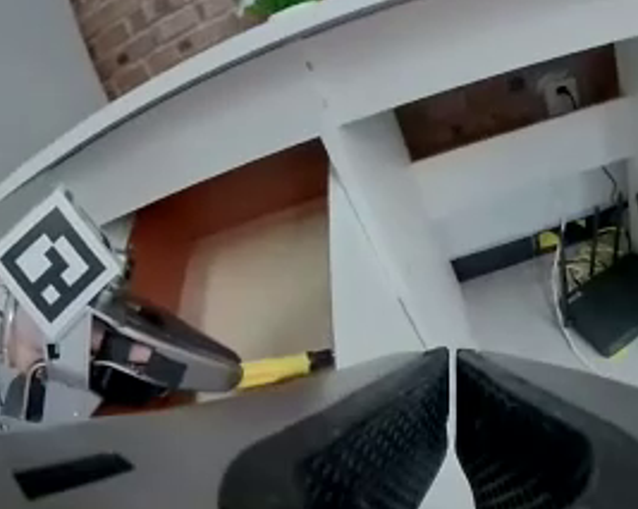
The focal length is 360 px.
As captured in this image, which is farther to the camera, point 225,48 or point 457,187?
point 457,187

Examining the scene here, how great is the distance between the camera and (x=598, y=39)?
0.648 feet

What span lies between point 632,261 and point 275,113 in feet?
2.76

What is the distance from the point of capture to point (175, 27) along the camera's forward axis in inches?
31.13

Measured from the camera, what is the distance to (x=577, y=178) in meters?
0.70

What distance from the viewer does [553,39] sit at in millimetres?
210

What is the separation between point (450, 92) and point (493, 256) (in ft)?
1.51

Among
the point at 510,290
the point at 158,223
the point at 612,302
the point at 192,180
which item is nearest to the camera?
the point at 192,180

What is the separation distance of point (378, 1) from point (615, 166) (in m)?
0.80

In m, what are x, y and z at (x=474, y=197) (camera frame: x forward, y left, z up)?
(0.716, -0.325, 0.117)

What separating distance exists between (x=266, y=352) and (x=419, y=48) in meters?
0.33

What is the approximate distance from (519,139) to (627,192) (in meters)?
0.35

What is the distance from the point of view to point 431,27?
22.9 centimetres

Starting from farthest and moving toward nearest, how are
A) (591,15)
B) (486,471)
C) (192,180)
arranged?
(192,180) > (591,15) > (486,471)

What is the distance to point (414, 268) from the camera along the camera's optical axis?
17.97 inches

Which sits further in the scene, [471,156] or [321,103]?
[471,156]

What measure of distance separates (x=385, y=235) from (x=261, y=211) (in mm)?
193

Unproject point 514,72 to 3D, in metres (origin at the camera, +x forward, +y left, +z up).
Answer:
(0.668, -0.428, 0.414)

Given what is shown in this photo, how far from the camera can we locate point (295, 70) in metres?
0.27

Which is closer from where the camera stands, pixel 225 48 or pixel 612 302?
pixel 225 48

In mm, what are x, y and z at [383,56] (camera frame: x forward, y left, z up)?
(251, -42, 152)

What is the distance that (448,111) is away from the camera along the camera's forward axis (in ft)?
2.51

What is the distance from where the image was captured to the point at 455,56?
238 millimetres
